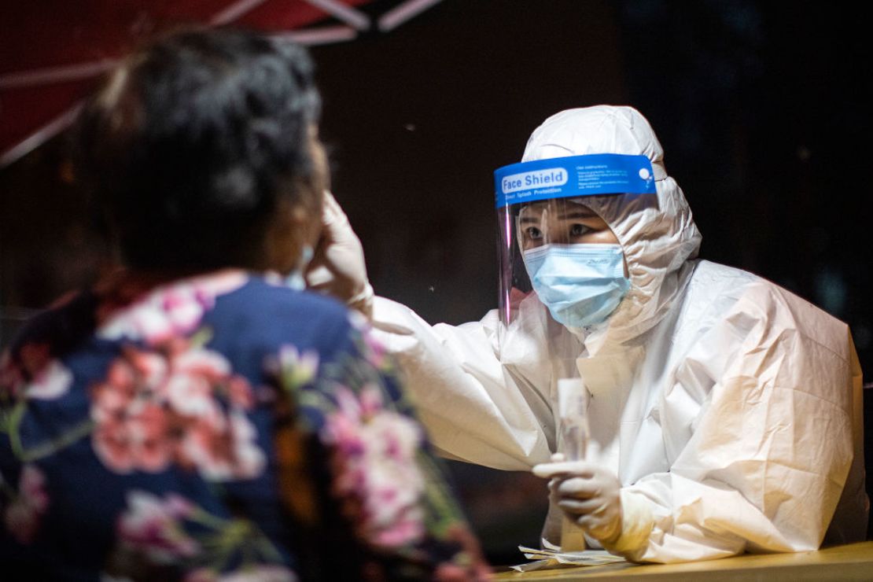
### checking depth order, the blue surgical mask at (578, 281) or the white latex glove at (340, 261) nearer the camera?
the white latex glove

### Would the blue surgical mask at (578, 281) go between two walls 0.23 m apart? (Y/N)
Y

